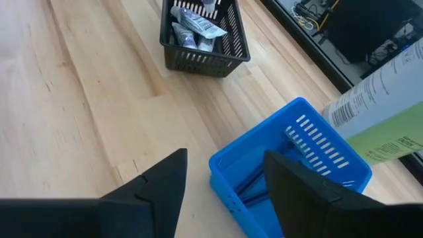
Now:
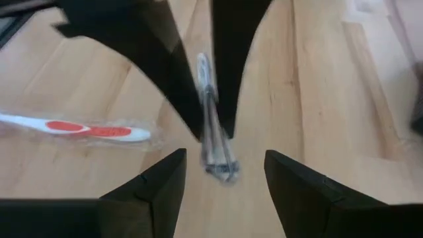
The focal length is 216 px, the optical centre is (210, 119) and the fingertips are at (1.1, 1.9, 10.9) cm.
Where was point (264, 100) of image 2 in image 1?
[40, 89]
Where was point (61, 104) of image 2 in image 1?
out of view
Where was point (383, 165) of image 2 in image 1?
[156, 101]
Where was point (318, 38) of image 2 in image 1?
[80, 13]
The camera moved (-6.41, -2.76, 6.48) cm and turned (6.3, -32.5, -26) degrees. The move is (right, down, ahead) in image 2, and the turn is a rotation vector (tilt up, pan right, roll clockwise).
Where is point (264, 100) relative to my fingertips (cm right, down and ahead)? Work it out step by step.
In image 1: (40, 89)
Lens distortion: small
Corrected for the turn = (40, 89) rotated by (-6.3, 32.5, 26) degrees = (204, 84)
Disparity in x = 204 - 264 = -60 px
Pixels from centre = 204 - 210 = -6 px
Depth = (focal length * move right - pixels from centre * move ahead) / disparity = (216 * (-6.41) - (-6) * 6.48) / (-60) = (-1384.56 - (-38.88)) / (-60) = -1345.68 / (-60) = 22.4 cm
Right of the camera = (x - centre x) * depth / focal length = (264 - 210) * 22.4 / 216 = 5.6 cm
Down from the camera = (y - centre y) * depth / focal length = (100 - 119) * 22.4 / 216 = -2.0 cm
From the fingertips = (right, down, depth) - fingertips = (5.6, -2.0, 22.4) - (1.1, 1.9, 10.9) = (4.5, -3.9, 11.5) cm
Would the fingertips close on that exact spot? no
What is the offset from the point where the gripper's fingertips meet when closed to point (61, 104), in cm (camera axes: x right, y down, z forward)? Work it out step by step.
In image 1: out of view, so can't triangulate
Estimated depth: about 20.4 cm
Right of the camera: about -14.2 cm
Down from the camera: about -1.5 cm
From the fingertips = (right, down, depth) - fingertips = (-14.2, -1.5, 20.4) - (1.1, 1.9, 10.9) = (-15.3, -3.4, 9.5) cm
Would the fingertips close on that exact spot? no
